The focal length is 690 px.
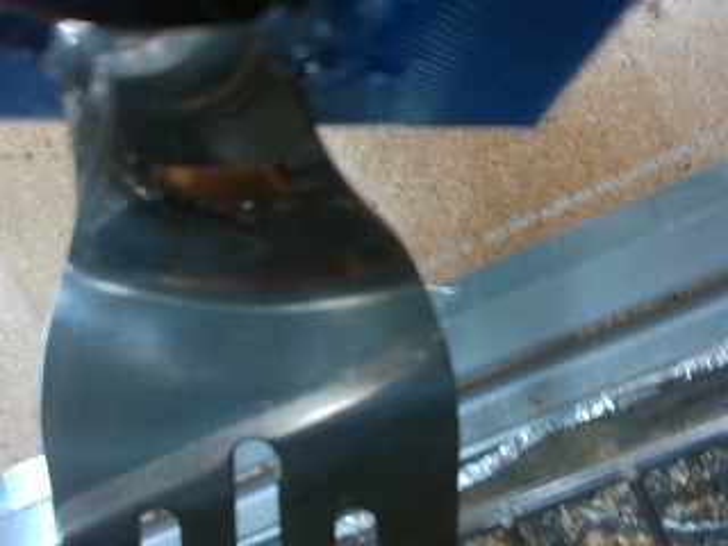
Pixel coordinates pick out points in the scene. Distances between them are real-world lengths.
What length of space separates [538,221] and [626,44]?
5.9 cm

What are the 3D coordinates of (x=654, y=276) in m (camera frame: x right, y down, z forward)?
(0.061, 0.001, 0.152)

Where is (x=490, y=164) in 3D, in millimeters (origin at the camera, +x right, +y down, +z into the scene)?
(37, -34, 223)

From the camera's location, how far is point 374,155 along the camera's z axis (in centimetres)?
22.8

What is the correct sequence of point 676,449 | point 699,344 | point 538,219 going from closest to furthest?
point 676,449 → point 699,344 → point 538,219

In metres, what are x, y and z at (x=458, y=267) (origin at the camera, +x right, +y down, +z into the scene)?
(0.027, -0.001, 0.227)

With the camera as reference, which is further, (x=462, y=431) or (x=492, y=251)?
(x=492, y=251)

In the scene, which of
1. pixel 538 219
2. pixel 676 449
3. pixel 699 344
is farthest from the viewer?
pixel 538 219

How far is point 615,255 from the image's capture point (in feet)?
0.51

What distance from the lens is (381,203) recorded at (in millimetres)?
230

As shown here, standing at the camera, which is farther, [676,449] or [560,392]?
[560,392]

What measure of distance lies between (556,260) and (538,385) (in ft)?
0.10

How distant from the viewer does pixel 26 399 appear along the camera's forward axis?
25.4cm

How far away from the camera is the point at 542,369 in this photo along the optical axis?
146mm

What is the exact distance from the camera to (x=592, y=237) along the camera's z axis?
0.16m

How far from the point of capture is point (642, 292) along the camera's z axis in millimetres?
152

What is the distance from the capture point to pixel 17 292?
0.25 m

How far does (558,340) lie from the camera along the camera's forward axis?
6.07 inches

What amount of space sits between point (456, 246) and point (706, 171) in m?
0.09

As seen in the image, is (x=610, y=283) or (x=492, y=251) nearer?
(x=610, y=283)

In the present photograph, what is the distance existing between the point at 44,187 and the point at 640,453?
220mm
